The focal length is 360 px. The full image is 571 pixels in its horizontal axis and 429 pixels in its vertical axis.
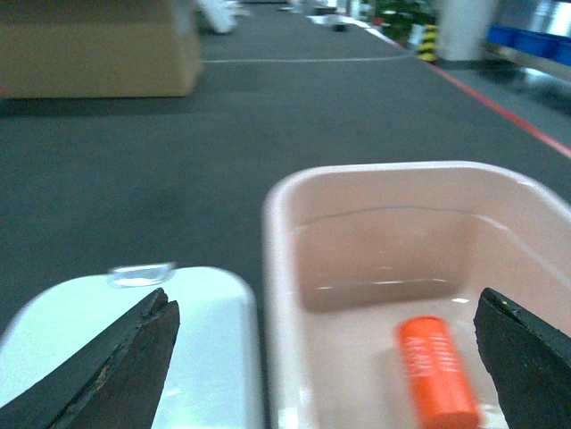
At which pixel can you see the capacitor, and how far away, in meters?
(438,370), 0.274 meters

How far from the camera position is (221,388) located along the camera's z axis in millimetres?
308

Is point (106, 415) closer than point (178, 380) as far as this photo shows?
Yes

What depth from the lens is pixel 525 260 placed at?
0.297m

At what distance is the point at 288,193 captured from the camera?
291 millimetres

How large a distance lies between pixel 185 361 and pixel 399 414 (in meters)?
0.191

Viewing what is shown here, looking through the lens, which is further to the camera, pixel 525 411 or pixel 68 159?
pixel 68 159

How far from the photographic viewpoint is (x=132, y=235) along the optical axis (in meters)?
0.482

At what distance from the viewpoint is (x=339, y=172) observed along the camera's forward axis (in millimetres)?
309

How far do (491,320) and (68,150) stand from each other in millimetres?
774

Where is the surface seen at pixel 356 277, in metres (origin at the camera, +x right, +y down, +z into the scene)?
(0.067, 0.058, 0.372)

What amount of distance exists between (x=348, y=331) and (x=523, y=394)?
11.01 inches

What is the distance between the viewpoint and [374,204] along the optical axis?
33.0 cm

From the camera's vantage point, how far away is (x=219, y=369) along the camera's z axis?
32.2 centimetres

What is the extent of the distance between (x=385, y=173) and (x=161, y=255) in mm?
294

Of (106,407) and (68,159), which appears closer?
(106,407)

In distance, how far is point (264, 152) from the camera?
2.235ft

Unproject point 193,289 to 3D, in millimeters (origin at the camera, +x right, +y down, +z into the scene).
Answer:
(-108, 74, 395)
